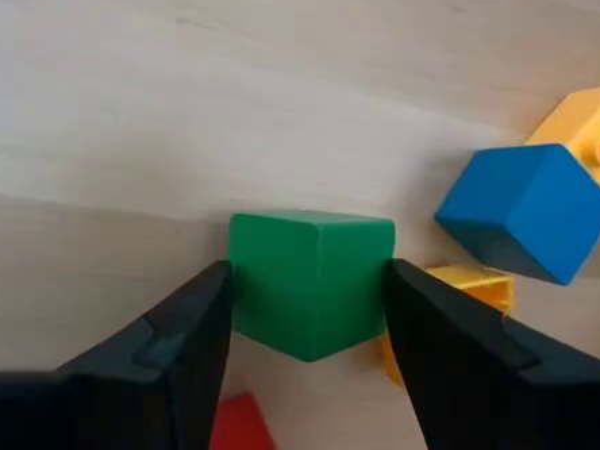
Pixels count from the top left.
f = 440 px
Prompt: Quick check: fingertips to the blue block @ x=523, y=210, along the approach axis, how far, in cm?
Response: 1.3 cm

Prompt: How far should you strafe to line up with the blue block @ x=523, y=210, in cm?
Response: 5.6 cm to the right

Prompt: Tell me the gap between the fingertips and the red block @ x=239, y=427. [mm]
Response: 45 mm

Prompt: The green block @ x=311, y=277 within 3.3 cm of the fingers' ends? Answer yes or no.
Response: yes

